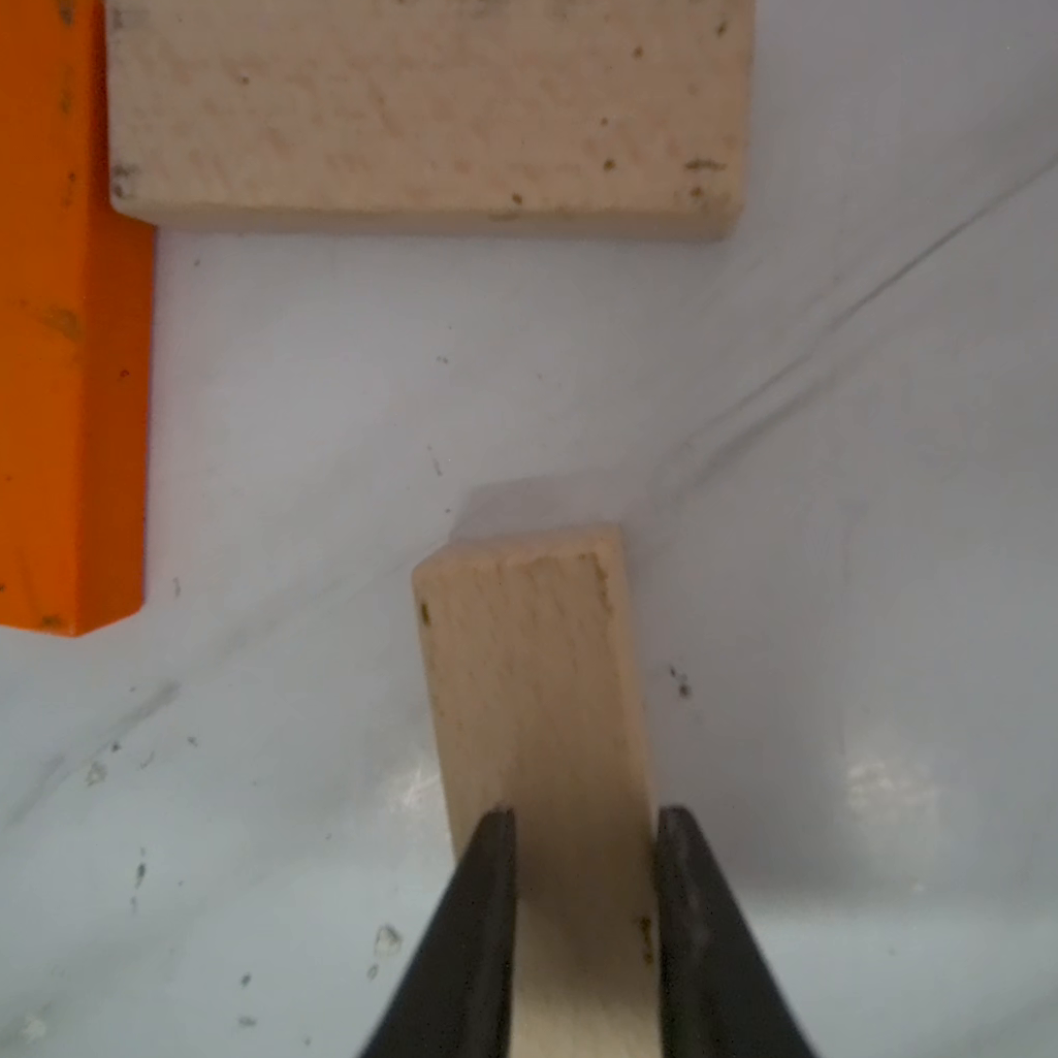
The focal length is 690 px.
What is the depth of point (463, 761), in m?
0.09
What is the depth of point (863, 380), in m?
0.10
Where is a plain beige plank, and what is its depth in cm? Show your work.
Pixel: (470, 101)
Opposite edges: (109, 100), (749, 100)
Apparent size = 749 - 109 = 640 px
Real size ≈ 8.8 cm
Depth = focal length × real size / apparent size = 690 × 8.8 / 640 = 9.5 cm
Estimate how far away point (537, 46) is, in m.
0.09
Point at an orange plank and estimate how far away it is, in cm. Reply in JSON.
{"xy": [36, 268], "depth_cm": 10.1}
